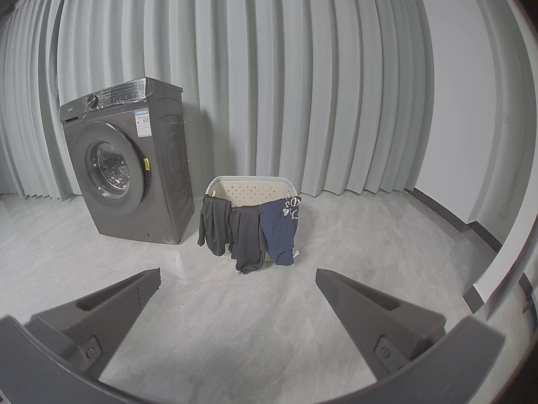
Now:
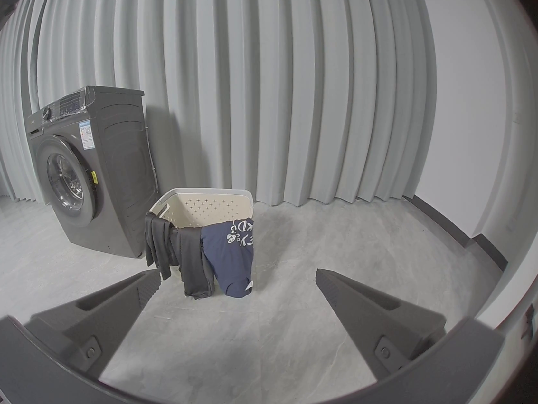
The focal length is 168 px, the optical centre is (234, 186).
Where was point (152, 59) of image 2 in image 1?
[186, 59]
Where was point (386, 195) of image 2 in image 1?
[390, 187]
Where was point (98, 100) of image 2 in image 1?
[156, 91]
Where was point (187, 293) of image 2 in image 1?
[238, 268]
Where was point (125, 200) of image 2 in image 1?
[171, 187]
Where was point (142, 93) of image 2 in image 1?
[181, 90]
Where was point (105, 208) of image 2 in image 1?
[150, 195]
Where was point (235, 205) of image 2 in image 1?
[273, 191]
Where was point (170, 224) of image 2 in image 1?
[230, 204]
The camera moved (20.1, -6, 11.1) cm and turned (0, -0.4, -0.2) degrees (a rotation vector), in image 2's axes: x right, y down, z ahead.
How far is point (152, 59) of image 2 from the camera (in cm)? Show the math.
Match in image 1: (186, 59)
Lens distortion: too large to triangulate
Depth ≈ 83.1 cm
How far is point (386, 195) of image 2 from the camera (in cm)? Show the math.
Match in image 1: (390, 187)
Lens distortion: too large to triangulate
Depth ≈ 116.3 cm
